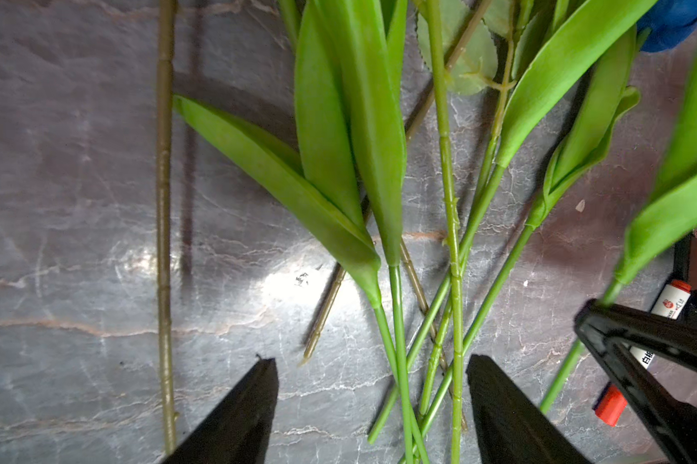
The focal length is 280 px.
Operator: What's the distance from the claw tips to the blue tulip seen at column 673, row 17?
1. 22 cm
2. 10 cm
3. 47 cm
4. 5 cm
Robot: 1.
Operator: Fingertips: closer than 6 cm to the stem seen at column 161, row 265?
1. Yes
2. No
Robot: 2.
